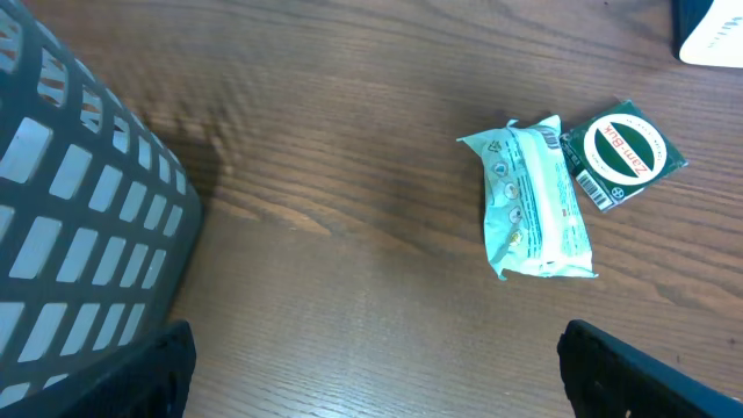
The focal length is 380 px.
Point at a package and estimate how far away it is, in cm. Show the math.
Pixel: (538, 245)
Endpoints: (508, 124), (544, 276)
Span in pixels = sqrt((544 - 508)^2 + (276 - 124)^2) = 156 px
True span: about 11.2 cm
Distance = focal length * true span / span in pixels = 380 * 11.2 / 156 = 27.3 cm
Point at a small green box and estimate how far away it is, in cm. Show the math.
Pixel: (622, 156)
Endpoints: (598, 115), (642, 189)
Span in pixels = sqrt((642 - 598)^2 + (189 - 115)^2) = 86 px
True span: about 6.3 cm
Distance = focal length * true span / span in pixels = 380 * 6.3 / 86 = 27.8 cm
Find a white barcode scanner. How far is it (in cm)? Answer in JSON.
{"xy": [708, 17], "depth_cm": 27.8}
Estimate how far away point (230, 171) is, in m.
0.327
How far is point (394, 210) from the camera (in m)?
0.303
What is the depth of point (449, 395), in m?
0.261
